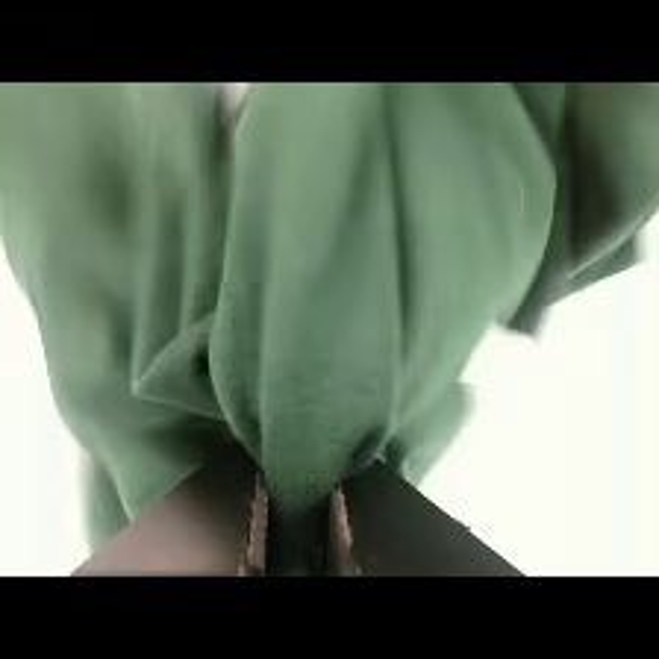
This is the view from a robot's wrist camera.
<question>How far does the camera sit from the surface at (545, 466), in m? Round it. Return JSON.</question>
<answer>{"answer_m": 0.31}</answer>
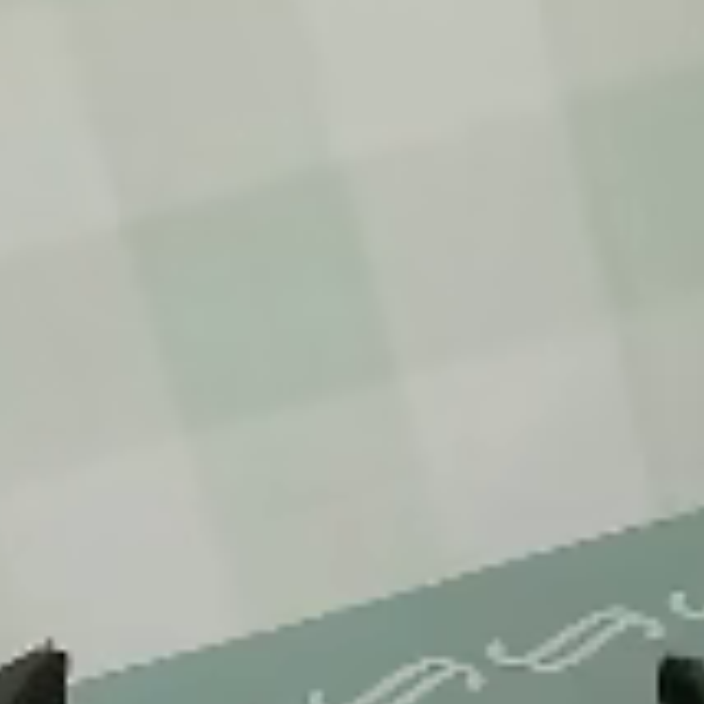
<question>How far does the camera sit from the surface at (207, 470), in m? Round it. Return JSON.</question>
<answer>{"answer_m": 0.28}</answer>
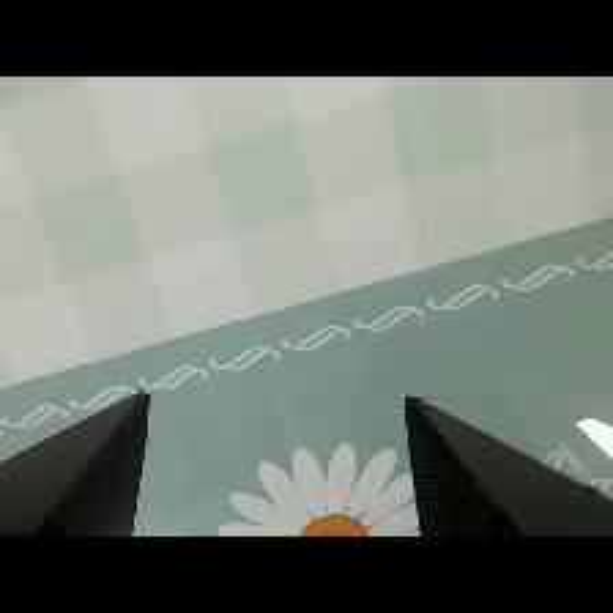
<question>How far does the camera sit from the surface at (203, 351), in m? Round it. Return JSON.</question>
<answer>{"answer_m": 0.30}</answer>
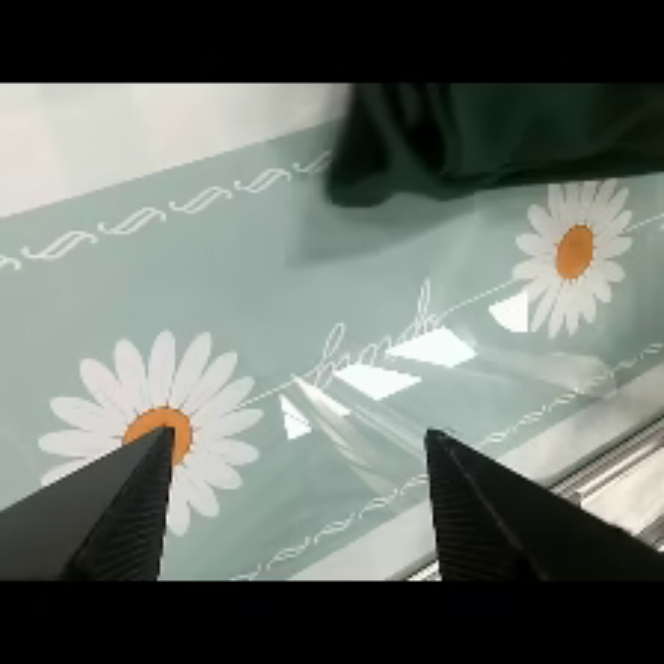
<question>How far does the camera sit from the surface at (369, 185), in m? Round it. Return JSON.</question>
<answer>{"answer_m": 0.38}</answer>
